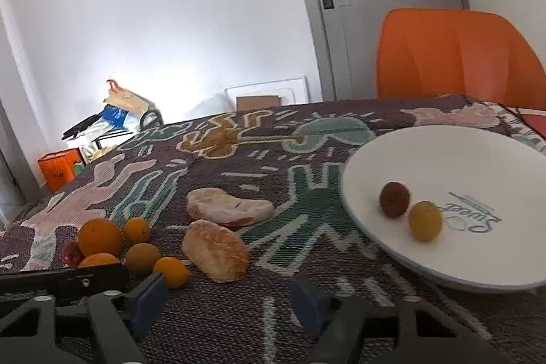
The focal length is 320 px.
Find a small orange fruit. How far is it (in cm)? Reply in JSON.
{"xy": [175, 274], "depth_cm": 21.7}
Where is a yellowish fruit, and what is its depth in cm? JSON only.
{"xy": [425, 218], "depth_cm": 18.1}
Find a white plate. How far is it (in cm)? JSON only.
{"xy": [494, 189], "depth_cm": 20.0}
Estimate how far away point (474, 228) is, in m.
0.180
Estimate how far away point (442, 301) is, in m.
0.148
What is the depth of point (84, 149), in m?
1.996
